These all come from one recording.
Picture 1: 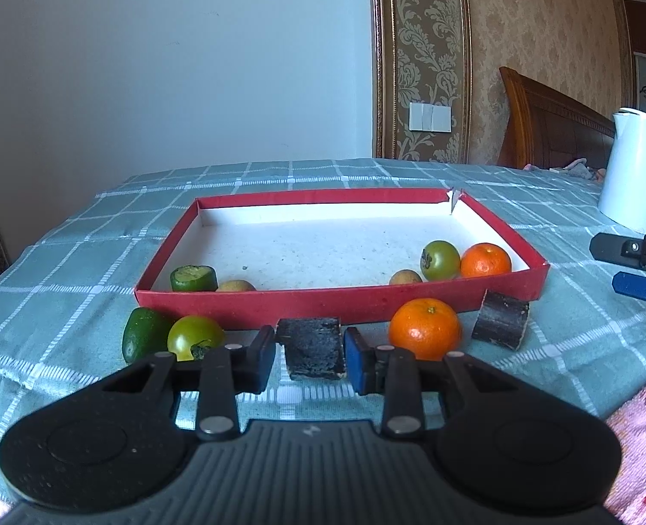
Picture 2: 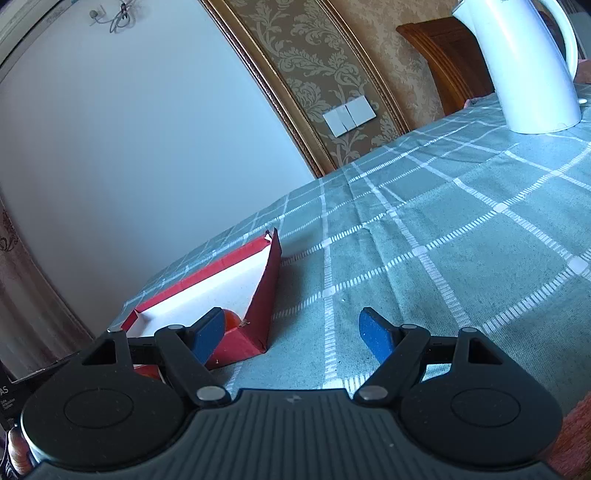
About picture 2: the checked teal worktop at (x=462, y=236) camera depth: 8 inches.
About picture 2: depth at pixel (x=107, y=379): 2 inches.
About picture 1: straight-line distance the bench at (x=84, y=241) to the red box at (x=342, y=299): 13 inches.
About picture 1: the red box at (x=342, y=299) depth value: 8 inches.
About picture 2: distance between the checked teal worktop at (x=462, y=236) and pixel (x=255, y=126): 32 inches.
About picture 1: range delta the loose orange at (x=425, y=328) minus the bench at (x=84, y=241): -6 inches.
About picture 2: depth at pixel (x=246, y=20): 27 inches.
